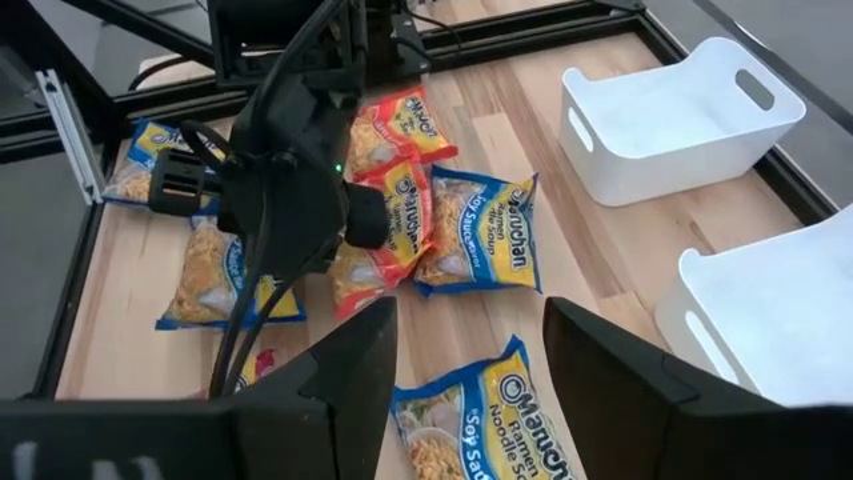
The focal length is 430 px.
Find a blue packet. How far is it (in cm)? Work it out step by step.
Location: (475, 428)
Edges: (411, 458), (539, 409)
Apparent span = sqrt((539 - 411)^2 + (458 - 409)^2) = 137 px
Actual span: about 9.7 cm
Depth = focal length * actual span / apparent span = 430 * 9.7 / 137 = 30.4 cm
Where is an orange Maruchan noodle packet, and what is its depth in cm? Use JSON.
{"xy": [395, 128], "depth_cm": 48.4}
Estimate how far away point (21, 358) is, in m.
0.41
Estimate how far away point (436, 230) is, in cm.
40.8
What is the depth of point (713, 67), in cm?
47.6
